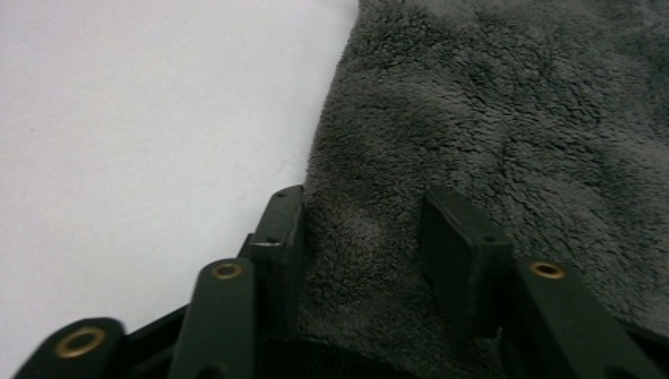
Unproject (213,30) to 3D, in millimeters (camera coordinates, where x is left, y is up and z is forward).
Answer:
(55, 73, 157)

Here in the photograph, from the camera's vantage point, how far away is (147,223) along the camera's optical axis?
116 millimetres

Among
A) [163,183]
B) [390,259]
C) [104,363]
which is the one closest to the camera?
[104,363]

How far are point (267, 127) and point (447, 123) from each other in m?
0.07

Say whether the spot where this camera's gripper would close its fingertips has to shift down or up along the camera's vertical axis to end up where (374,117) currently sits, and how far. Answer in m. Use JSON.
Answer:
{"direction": "up", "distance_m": 0.030}

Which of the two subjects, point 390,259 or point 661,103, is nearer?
point 390,259

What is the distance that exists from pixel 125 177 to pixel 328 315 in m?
0.09

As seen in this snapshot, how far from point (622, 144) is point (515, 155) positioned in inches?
1.58

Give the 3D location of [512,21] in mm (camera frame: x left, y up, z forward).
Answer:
(-73, 69, 140)

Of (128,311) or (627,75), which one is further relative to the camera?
(627,75)

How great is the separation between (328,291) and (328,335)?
0.44 inches

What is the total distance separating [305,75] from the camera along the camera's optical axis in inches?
5.89

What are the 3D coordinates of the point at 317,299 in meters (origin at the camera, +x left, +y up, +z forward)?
(0.004, -0.030, 0.093)

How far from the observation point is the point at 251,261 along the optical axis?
0.07 metres

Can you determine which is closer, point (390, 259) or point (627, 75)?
point (390, 259)

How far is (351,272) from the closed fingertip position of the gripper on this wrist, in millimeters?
25

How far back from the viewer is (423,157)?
0.345 ft

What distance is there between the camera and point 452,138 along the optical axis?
10.7 cm

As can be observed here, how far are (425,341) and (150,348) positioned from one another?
0.06 metres

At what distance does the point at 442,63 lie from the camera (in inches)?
4.98

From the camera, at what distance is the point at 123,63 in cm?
14.5

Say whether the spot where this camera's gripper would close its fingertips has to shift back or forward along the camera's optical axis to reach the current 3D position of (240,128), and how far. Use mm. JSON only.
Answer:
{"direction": "forward", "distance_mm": 23}

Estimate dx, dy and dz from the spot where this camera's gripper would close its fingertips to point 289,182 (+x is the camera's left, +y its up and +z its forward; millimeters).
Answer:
(25, 9, 12)

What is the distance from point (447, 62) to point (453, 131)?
0.04 meters

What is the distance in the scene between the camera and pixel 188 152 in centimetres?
12.9

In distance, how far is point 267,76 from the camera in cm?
14.7

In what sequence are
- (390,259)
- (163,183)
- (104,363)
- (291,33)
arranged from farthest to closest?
(291,33) → (163,183) → (390,259) → (104,363)
